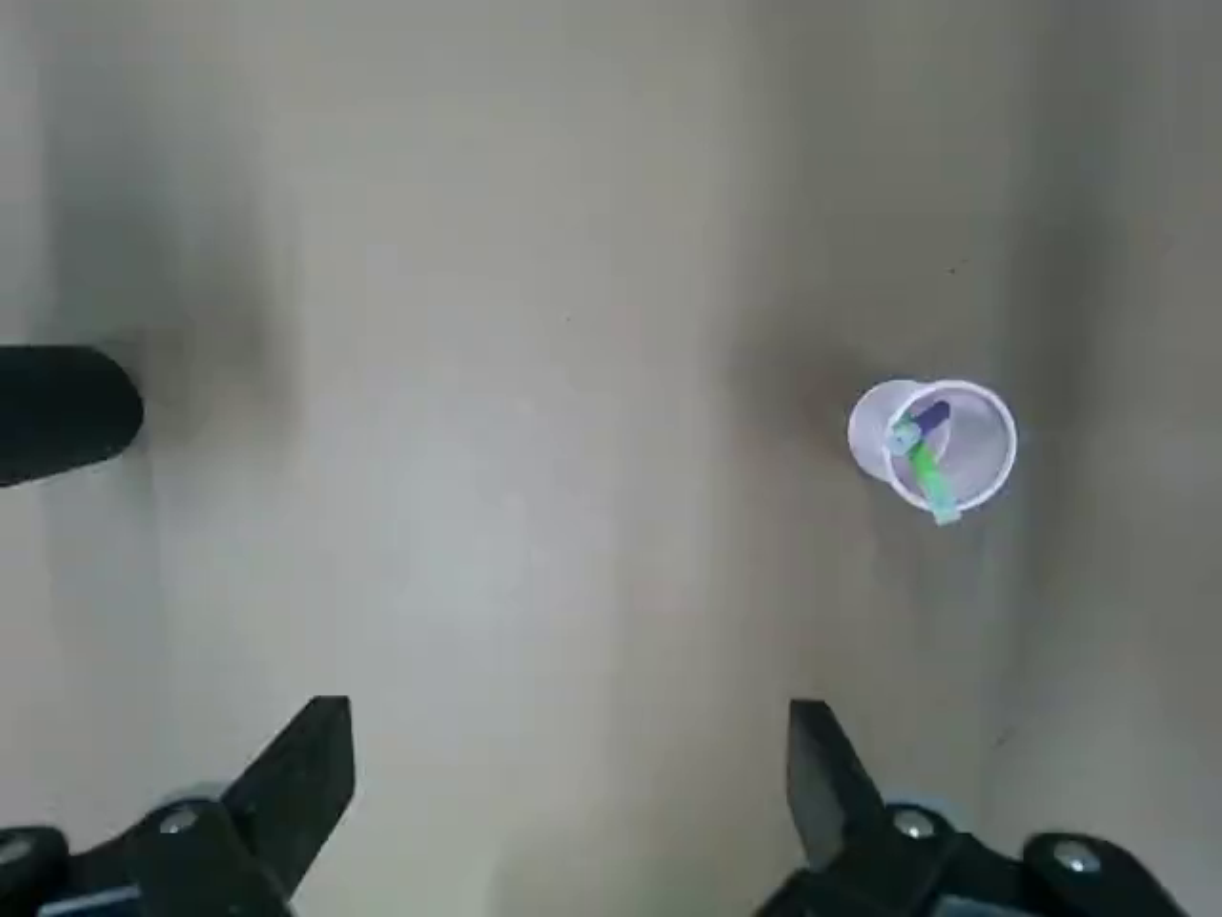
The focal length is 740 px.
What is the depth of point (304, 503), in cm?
60.8
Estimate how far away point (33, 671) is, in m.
0.637
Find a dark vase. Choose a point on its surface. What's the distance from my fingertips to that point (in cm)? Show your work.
Where the fingertips would meet: pixel (575, 709), depth ≈ 15.6 cm
Dark vase: pixel (67, 409), depth ≈ 50.3 cm
Forward = object depth - fingertip depth = 50.3 - 15.6 = 34.7 cm
Right of the fingertips ≈ -36.6 cm
Down from the fingertips ≈ -9.1 cm
Total distance = √(forward² + right² + down²) = √(34.7² + (-36.6)² + (-9.1)²) = 51.2 cm
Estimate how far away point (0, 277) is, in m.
0.580
